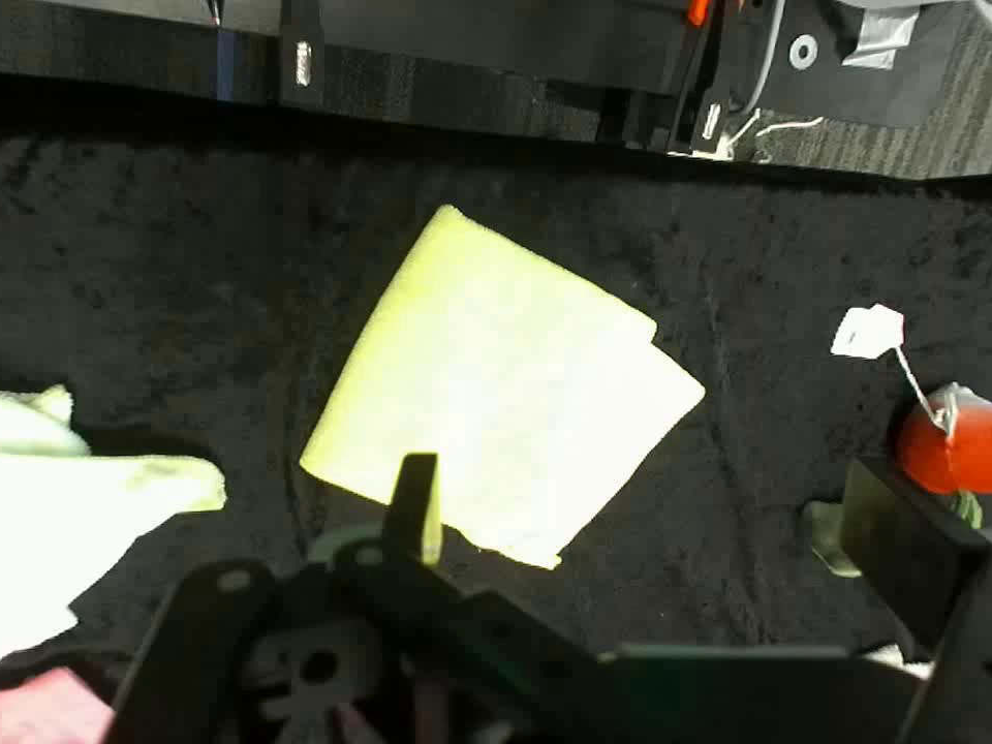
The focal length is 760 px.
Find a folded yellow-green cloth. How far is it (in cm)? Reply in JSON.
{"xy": [498, 382], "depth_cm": 42.7}
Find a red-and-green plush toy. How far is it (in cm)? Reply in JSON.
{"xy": [963, 451], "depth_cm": 54.0}
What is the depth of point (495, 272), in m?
0.401
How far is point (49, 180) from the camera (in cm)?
34.3
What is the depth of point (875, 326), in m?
0.511
